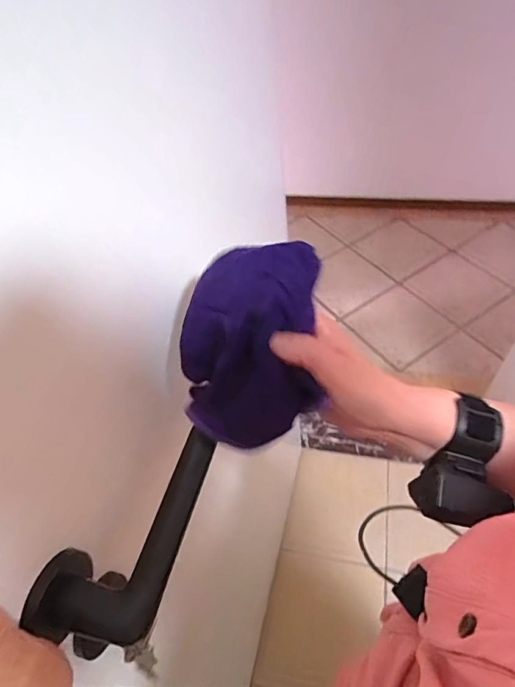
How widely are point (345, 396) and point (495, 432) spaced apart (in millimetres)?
116

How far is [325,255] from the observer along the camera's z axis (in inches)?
74.13

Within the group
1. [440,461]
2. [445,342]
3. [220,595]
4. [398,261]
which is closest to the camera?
[440,461]

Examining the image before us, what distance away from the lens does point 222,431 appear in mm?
295

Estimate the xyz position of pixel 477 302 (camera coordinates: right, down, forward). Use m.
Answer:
(0.785, -0.145, 1.574)

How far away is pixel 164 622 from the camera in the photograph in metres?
0.750

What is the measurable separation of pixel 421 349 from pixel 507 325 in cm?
31.8

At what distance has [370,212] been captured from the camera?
186.2cm

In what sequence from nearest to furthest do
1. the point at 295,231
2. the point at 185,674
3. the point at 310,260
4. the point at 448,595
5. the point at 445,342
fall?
1. the point at 448,595
2. the point at 310,260
3. the point at 185,674
4. the point at 445,342
5. the point at 295,231

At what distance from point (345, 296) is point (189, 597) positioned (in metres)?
1.185

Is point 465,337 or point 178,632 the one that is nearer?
point 178,632

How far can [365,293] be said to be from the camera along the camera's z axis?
1.691 meters

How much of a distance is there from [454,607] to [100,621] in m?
0.185

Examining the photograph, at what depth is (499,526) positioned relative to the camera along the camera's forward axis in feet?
0.906

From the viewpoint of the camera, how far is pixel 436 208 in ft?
6.124

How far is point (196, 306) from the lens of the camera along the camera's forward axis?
318 millimetres

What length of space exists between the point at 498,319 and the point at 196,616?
4.400 feet

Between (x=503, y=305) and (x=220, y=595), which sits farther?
(x=503, y=305)

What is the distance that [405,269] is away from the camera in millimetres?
1726

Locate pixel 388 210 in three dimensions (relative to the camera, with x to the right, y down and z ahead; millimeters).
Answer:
(558, -568, 1880)

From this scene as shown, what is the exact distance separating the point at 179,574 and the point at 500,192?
1.765 metres

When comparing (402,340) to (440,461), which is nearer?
(440,461)

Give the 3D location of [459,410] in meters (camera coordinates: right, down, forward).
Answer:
(0.146, 0.049, 0.319)
